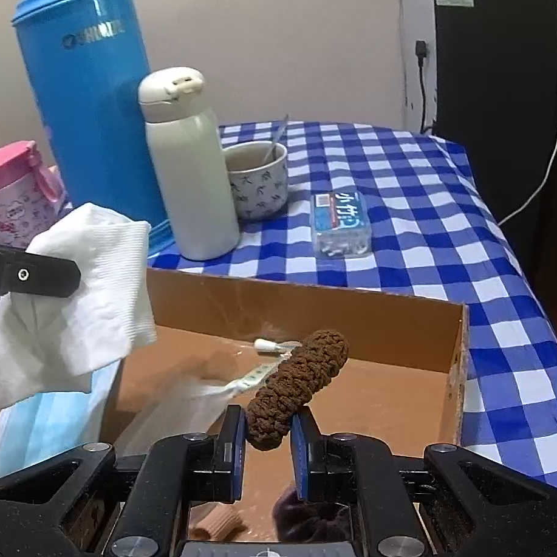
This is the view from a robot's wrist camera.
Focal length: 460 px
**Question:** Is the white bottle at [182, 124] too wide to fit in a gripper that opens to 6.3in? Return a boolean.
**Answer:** False

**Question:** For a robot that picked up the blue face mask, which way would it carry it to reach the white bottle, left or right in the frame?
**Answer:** right

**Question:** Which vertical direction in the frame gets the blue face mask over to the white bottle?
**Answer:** up

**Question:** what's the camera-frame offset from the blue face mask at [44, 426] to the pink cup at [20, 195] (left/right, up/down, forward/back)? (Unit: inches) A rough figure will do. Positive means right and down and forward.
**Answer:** -5, -9, +6

